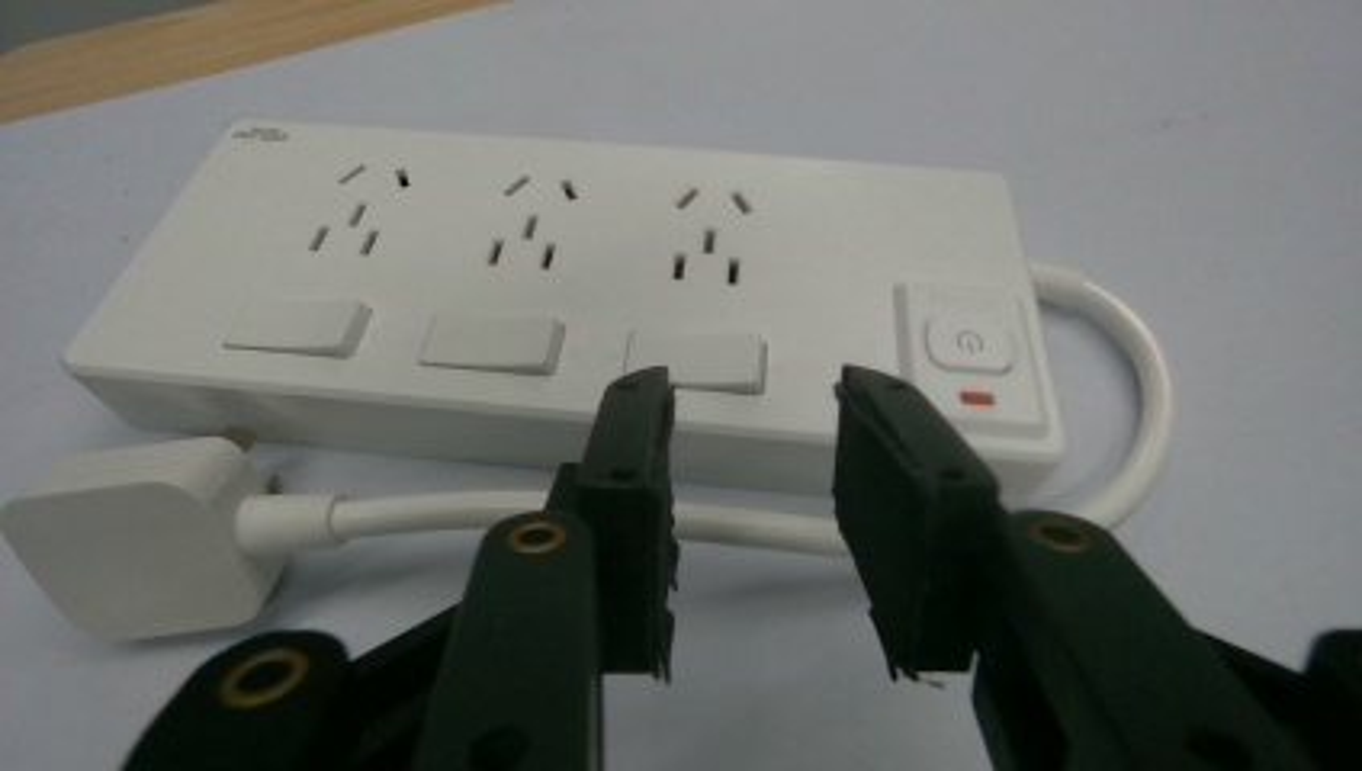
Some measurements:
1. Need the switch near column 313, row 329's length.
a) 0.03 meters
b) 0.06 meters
a)
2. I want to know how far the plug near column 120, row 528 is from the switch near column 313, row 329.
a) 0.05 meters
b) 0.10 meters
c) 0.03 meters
a)
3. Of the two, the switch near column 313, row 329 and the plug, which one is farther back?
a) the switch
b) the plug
a)
